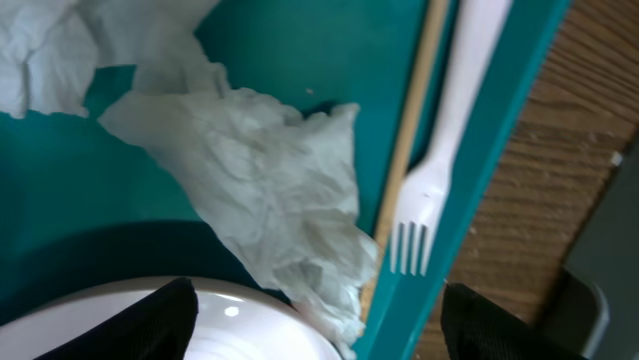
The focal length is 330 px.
In a selfie-style mirrored version of this photo, is the teal tray at (x=101, y=225) on the left side?
No.

Is the left half of the image free of the part of the teal tray at (x=101, y=225)?
No.

